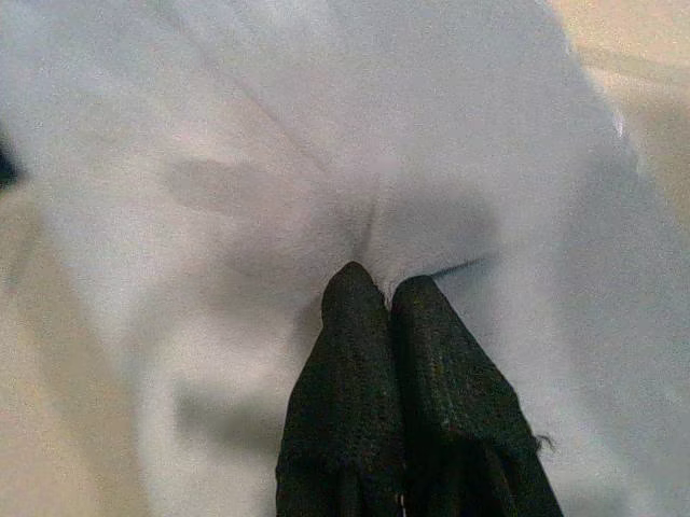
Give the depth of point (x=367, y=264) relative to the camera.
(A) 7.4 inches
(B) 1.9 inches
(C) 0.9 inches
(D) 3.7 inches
(D)

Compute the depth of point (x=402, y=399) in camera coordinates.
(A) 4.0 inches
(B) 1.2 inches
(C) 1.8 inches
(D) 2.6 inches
(D)

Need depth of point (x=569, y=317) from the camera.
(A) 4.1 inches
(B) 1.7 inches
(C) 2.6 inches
(A)

